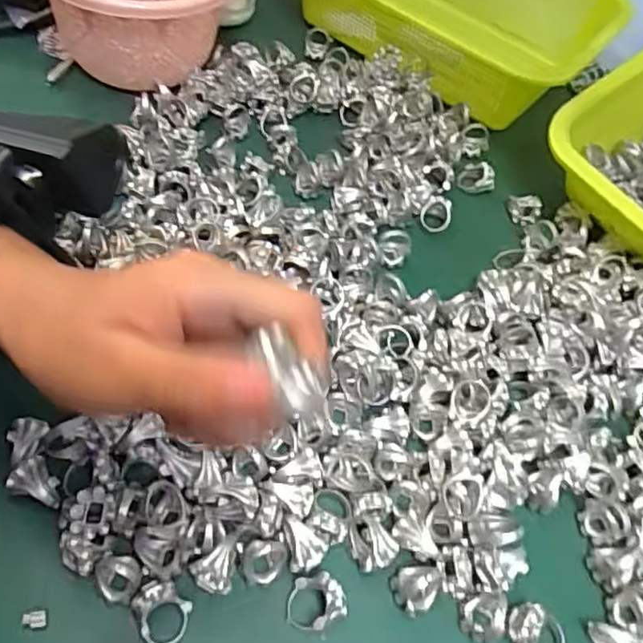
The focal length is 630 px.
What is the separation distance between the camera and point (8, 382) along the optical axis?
1.056ft

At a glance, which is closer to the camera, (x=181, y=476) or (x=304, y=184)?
(x=181, y=476)

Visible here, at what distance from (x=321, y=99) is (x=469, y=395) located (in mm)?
268

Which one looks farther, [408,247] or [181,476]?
[408,247]

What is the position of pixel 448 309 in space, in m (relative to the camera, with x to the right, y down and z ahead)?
(0.078, -0.007, 0.394)

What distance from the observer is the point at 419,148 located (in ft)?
1.54

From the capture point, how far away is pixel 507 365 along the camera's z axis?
14.73 inches

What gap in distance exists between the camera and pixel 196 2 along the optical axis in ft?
1.32

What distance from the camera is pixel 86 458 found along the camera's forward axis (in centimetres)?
29.7

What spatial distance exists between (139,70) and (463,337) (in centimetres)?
33.4

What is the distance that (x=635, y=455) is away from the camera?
357mm

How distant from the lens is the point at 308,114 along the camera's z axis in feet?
1.64

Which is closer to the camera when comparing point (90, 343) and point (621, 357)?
point (90, 343)

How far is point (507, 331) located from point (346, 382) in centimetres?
10.9

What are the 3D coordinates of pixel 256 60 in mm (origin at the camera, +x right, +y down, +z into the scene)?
(-49, -197, 465)

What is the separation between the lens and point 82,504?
272 millimetres

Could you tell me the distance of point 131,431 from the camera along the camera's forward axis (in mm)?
300

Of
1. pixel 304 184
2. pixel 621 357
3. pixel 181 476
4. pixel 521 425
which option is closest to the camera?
pixel 181 476

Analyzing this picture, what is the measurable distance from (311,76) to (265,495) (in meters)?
0.33

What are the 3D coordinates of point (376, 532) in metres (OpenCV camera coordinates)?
(0.025, 0.098, 0.298)

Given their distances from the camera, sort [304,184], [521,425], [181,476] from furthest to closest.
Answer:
[304,184] > [521,425] > [181,476]

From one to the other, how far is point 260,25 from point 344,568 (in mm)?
470

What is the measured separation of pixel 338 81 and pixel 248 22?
11.9cm
